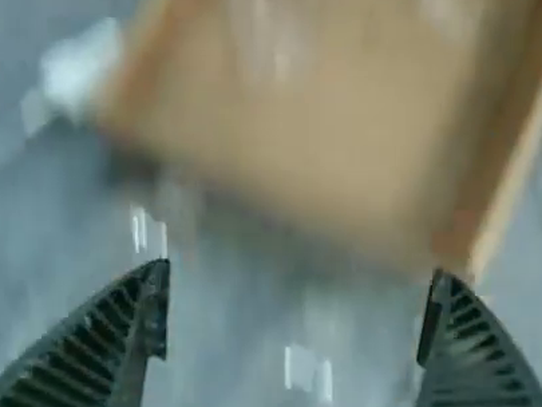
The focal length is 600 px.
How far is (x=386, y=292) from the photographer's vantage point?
0.248m

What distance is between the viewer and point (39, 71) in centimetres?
26.5

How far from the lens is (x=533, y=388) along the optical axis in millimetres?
94

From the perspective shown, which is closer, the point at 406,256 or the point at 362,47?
the point at 406,256

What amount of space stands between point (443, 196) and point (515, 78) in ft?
0.192

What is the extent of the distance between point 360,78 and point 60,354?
203 millimetres

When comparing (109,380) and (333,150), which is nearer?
(109,380)

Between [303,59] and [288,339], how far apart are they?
0.394ft

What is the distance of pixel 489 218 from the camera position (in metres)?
0.215

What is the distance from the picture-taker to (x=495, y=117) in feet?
0.855

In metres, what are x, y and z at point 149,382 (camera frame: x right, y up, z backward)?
(-0.048, -0.070, -0.240)

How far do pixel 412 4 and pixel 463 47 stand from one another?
3.0cm

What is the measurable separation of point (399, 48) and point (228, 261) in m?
0.120

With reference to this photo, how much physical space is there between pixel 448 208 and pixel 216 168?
100mm

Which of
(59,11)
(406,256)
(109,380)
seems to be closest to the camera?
(109,380)

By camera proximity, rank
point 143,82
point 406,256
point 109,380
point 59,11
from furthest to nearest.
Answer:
point 59,11, point 143,82, point 406,256, point 109,380

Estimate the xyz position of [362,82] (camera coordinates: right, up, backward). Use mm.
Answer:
(40, 53, -265)

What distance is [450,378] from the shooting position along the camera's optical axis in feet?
0.321

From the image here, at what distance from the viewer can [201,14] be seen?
10.61 inches

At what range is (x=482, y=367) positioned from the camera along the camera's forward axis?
0.100 metres

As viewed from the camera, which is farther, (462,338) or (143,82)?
(143,82)

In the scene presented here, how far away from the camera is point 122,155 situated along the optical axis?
258 mm

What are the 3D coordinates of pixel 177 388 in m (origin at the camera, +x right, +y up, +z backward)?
(-0.037, -0.072, -0.239)
